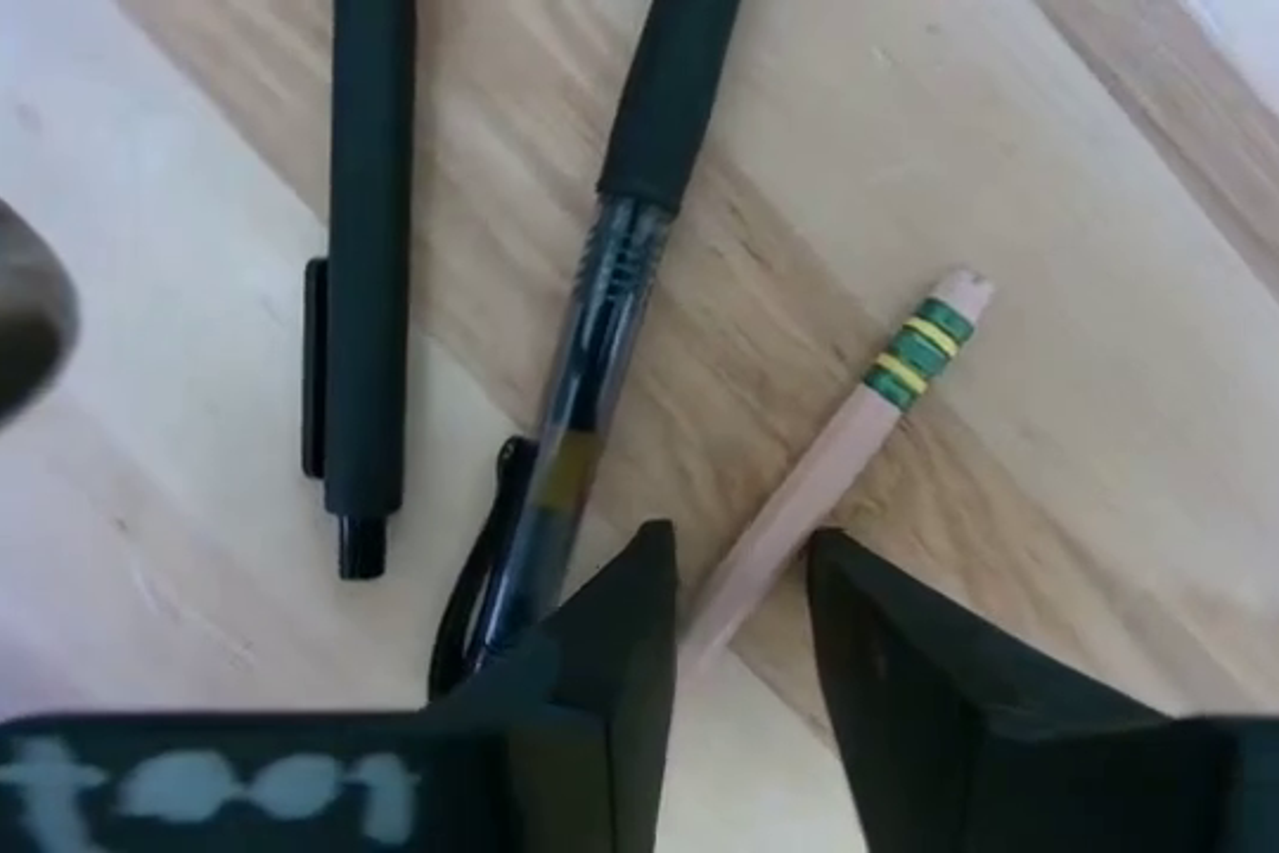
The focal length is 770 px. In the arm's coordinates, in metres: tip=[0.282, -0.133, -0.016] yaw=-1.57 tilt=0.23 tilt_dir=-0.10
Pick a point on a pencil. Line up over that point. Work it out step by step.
Pencil: at (839, 463)
Going straight down, the gripper lands at: (751, 567)
Offset right in the picture ≈ 0.010 m
Offset up in the picture ≈ 0.017 m
Picture right, in the arm's axes = (cos(yaw), sin(yaw)) = (cos(-1.57), sin(-1.57)) = (0.001, -1.000)
Picture up, in the arm's axes = (-sin(yaw), cos(yaw)) = (1.000, 0.001)
Move = offset right × picture right + offset up × picture up = 0.010 × (0.001, -1.000) + 0.017 × (1.000, 0.001) = (0.017, -0.010) m
New position = tip + move = (0.282, -0.133) + (0.017, -0.010) = (0.299, -0.143) m
Length of the move = √(0.017² + (-0.010)²) = 0.01972 m
Lined up to begin with (within 0.02 m)? 0.01972 < 0.02, so yes
